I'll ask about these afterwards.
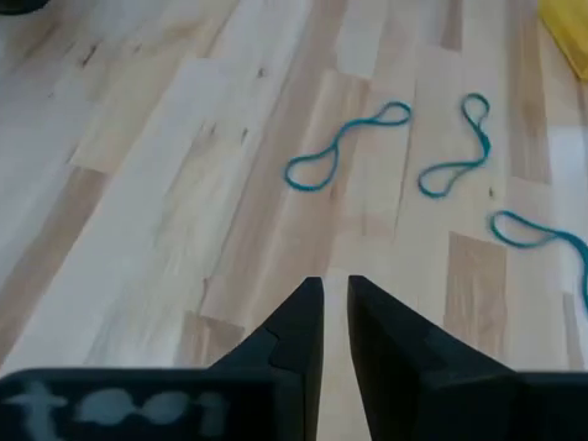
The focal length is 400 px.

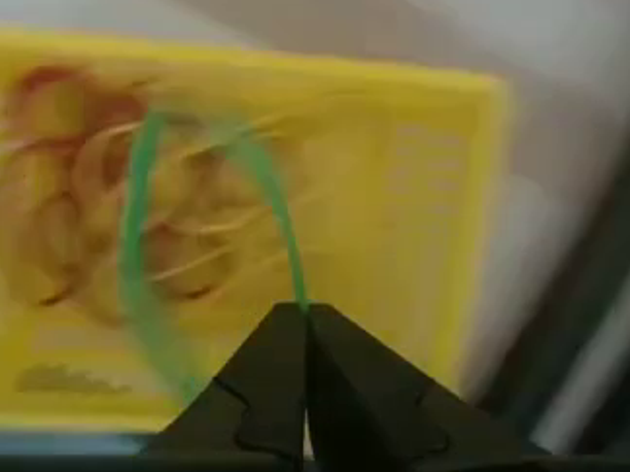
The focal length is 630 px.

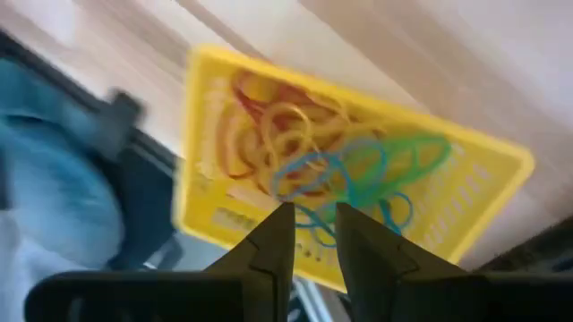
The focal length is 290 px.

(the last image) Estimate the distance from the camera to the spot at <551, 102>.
I'd estimate 6.2 in.
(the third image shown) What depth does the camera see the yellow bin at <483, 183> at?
That's 5.5 in.
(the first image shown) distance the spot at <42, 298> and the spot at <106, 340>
Approximately 2.1 in.
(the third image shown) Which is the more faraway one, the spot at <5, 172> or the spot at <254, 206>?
That's the spot at <5, 172>.
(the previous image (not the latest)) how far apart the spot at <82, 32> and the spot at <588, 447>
Around 10.6 in.
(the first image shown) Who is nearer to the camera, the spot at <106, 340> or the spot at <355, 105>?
The spot at <106, 340> is closer to the camera.
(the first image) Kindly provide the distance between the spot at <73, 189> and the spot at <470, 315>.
Close to 12.0 in.
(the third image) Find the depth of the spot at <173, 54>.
Around 7.5 in.
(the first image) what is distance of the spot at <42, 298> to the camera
I'd say 10.2 in.
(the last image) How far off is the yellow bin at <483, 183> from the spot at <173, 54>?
roughly 7.7 in
